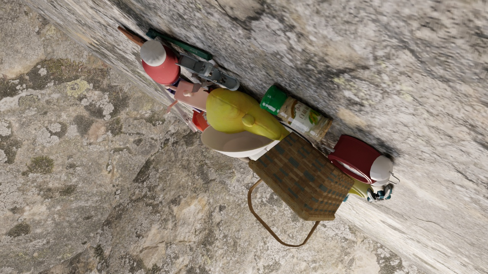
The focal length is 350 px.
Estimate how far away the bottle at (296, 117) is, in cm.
54.3
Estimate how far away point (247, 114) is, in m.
0.66
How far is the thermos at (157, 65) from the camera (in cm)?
72.8
